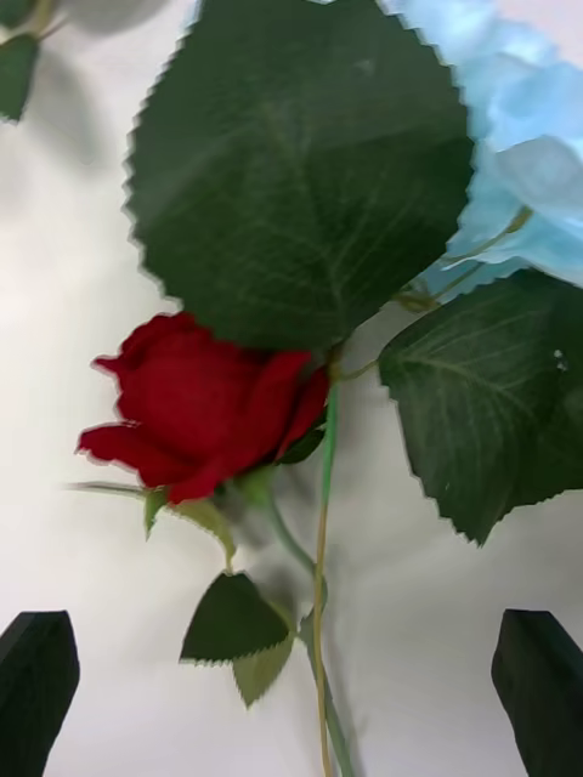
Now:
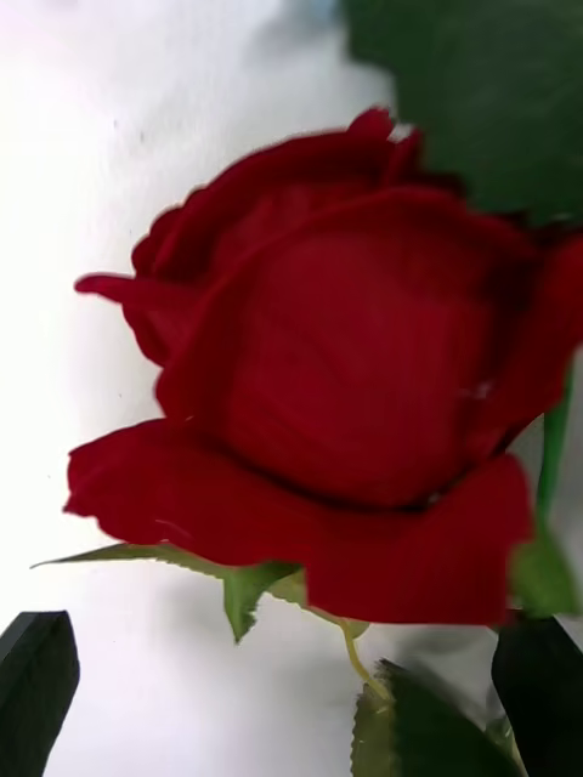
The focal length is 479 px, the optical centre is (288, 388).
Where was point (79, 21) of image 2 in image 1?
[86, 201]
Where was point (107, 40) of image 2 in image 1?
[102, 214]
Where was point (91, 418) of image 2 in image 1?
[75, 432]
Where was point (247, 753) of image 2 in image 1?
[160, 644]
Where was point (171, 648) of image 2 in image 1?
[116, 578]
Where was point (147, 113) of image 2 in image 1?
[123, 258]
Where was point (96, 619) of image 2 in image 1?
[68, 560]
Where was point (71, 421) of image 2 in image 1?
[61, 433]
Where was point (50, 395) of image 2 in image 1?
[49, 416]
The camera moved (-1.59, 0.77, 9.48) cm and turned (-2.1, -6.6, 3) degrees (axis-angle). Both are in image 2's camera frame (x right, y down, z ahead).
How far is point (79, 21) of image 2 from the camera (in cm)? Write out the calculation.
Match in image 1: (86, 201)
Lens distortion: too large to triangulate
Estimated depth ≈ 12.1 cm
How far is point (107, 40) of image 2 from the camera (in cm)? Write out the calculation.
Match in image 1: (102, 214)
Lens distortion: too large to triangulate
Estimated depth ≈ 12.0 cm
